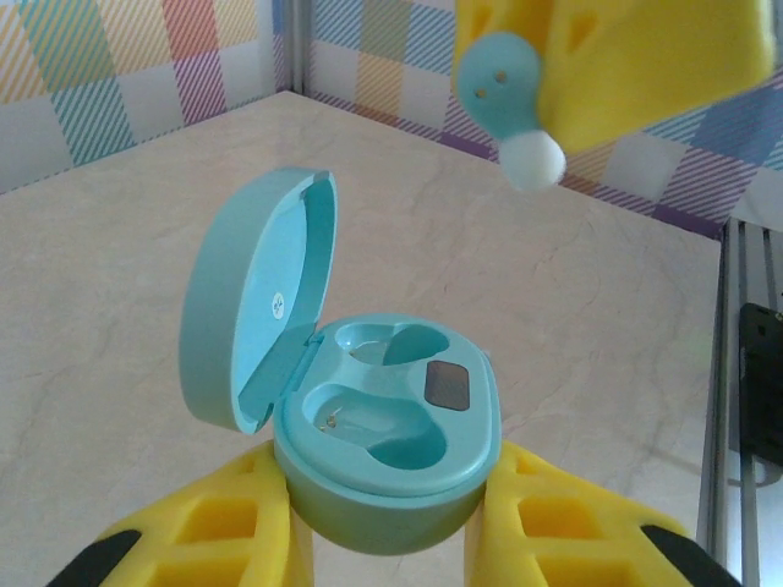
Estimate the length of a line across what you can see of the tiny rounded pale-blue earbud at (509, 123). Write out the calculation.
Actual span ≈ 2.6 cm
Opposite edges: (487, 34), (526, 188)
Span in pixels = sqrt((526 - 487)^2 + (188 - 34)^2) = 159 px
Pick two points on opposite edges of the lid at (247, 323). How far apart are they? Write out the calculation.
Actual span ≈ 4.5 cm
Opposite edges: (219, 425), (290, 168)
Span in pixels = sqrt((290 - 219)^2 + (425 - 168)^2) = 267 px
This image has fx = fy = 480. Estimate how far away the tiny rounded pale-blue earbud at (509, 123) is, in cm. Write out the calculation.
Depth = focal length * actual span / span in pixels = 480 * 2.6 / 159 = 7.8 cm
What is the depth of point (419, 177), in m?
0.643
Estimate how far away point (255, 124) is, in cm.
71.7
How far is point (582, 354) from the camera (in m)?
0.427
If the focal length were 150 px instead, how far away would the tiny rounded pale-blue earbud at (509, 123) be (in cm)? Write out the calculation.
Depth = focal length * actual span / span in pixels = 150 * 2.6 / 159 = 2.5 cm
